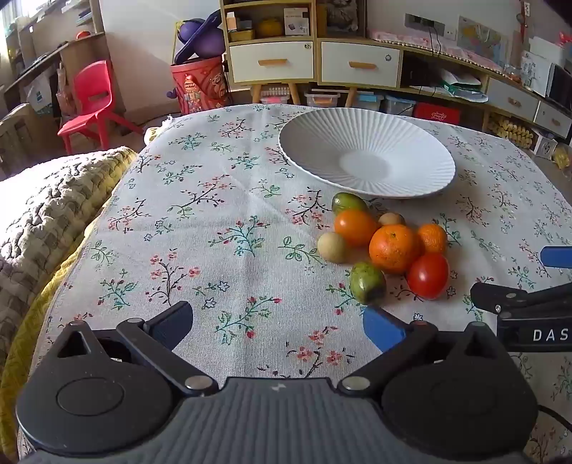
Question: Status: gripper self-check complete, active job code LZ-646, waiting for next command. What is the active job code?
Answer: It's LZ-646

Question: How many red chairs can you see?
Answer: Just one

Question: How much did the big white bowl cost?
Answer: I can't tell the bowl's price from a photo.

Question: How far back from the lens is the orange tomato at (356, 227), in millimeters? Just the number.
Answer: 212

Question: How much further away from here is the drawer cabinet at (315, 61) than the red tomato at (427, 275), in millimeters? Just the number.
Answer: 764

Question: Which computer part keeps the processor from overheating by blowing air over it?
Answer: The cooling fan

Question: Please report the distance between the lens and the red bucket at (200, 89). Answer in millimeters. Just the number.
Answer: 1027

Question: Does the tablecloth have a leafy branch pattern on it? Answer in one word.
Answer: Yes

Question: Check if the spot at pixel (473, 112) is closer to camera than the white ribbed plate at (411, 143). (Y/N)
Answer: N.

